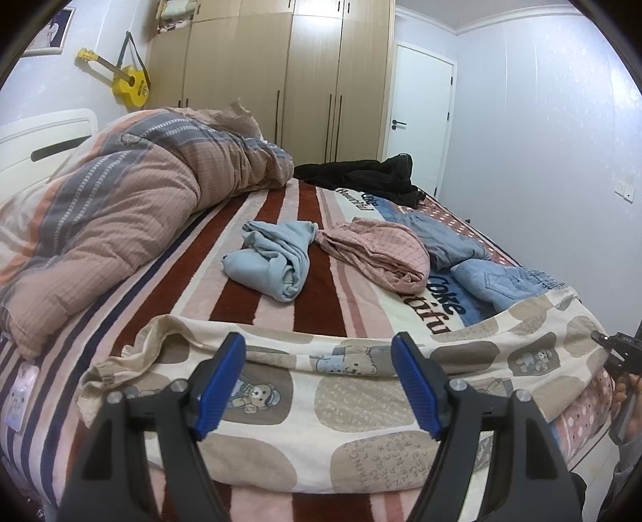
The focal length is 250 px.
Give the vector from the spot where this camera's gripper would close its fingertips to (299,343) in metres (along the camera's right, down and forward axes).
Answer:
(-0.024, 0.052, 0.156)

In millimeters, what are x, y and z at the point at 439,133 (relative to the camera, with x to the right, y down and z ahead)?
(1428, -1634, 2347)

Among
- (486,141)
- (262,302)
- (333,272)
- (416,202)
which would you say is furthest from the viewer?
(486,141)

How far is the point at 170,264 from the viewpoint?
1.645 feet

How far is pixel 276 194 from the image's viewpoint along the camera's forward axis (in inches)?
38.13

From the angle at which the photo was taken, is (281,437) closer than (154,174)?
Yes

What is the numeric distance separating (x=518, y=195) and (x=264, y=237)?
7.106 ft

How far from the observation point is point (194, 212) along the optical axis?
0.728m

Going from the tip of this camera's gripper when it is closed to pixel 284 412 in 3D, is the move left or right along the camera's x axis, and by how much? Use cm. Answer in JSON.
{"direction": "left", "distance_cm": 3.6}

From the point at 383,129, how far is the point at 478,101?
125.4 centimetres

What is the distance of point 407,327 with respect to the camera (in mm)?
369

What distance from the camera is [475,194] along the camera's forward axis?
2.114 meters

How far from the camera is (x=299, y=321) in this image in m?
0.362

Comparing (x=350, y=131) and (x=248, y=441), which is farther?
(x=350, y=131)

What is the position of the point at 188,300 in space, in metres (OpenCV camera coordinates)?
(-0.231, 0.052, 0.391)

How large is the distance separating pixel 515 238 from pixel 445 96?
184.2 cm

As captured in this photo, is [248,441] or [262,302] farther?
[262,302]

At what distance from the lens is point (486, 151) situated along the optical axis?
1818mm

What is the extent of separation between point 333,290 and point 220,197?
0.615 m

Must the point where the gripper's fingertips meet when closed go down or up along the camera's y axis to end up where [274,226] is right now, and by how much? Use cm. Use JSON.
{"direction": "up", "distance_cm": 13.1}

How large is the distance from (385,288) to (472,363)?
22.7 cm

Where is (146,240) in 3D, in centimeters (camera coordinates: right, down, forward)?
(-41.1, -7.2, 47.7)

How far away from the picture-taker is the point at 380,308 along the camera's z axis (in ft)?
1.325

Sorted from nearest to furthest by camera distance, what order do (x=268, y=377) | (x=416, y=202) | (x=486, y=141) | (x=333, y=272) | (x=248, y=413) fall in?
(x=248, y=413)
(x=268, y=377)
(x=333, y=272)
(x=416, y=202)
(x=486, y=141)

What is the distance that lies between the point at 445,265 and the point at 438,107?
2.752m

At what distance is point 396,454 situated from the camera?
176mm

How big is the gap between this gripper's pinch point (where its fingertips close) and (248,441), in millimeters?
155
